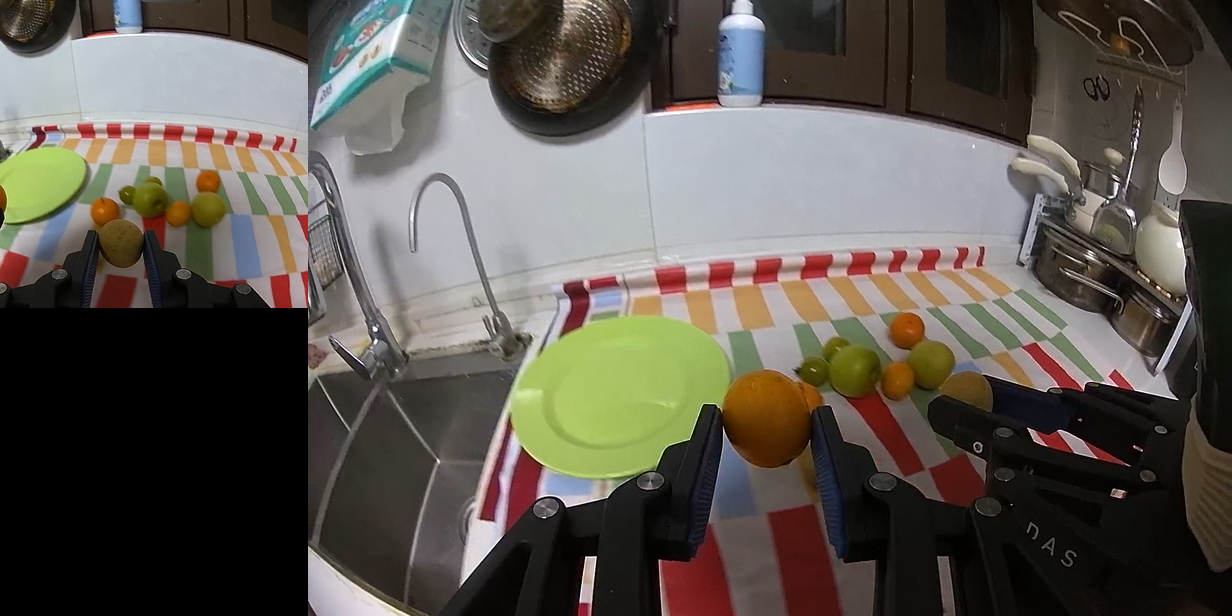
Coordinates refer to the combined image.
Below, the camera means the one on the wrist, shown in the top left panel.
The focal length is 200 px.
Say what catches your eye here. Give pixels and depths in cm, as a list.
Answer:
- plate (38, 182): 33.2 cm
- brownish pear (121, 243): 10.1 cm

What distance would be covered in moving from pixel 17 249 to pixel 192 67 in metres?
0.473

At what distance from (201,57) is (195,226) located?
1.134 ft

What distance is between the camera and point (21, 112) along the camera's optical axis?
1.561 feet

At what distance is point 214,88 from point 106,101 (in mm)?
255

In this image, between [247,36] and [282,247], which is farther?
[247,36]

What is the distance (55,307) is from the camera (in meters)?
0.050

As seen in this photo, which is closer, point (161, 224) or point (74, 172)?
point (161, 224)

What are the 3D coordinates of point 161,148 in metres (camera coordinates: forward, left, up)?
(0.454, -0.017, 0.012)

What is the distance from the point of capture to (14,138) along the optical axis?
1.630 ft

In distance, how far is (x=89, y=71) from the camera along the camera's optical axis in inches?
16.82

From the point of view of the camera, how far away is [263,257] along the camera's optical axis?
0.738 ft

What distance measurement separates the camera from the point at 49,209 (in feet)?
0.850

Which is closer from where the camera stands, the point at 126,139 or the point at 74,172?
the point at 74,172

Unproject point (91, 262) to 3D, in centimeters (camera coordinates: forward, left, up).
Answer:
(8.2, 2.8, -5.1)

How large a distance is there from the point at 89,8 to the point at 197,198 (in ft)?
1.619

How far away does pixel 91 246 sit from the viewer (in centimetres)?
9.4

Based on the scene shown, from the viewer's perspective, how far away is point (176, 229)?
0.265m
